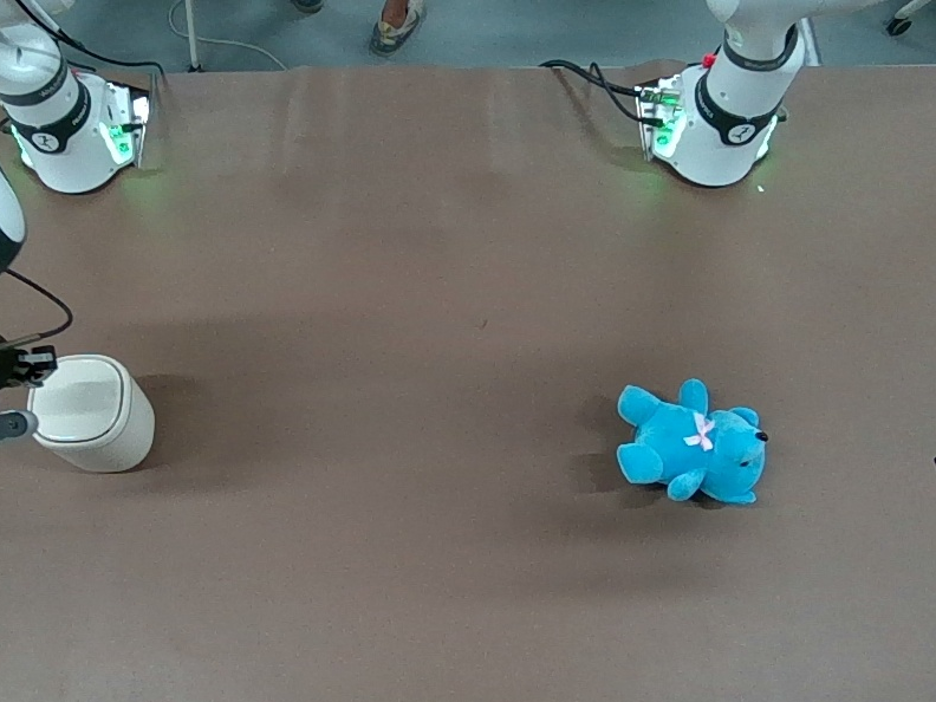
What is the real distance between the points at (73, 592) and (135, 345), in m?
0.376
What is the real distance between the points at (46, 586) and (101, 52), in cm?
202.4
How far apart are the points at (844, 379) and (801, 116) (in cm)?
49.2
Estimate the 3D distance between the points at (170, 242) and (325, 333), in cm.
30.7
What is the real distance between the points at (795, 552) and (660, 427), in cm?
25.8
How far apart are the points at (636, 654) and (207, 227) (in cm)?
91.4
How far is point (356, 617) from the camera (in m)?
1.044
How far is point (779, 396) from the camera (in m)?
1.143
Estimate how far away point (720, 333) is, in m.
1.184
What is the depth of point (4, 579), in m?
1.076
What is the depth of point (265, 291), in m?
1.225
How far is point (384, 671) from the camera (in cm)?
101.9
